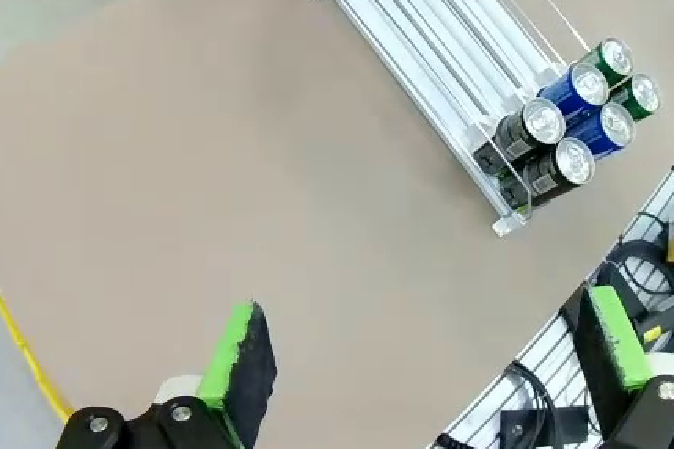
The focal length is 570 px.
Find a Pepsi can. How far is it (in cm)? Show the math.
Location: (578, 93)
Edge pixels: (563, 75), (592, 111)
Size in pixels = √((592 − 563)² + (111 − 75)²) = 46 px
Physical size ≈ 5.0 cm
Distance from the camera = focal length × physical size ÷ size in pixels = 570 × 5.0 ÷ 46 = 62.0 cm
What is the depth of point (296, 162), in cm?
60.1
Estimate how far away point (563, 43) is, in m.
0.806
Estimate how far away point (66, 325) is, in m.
0.465
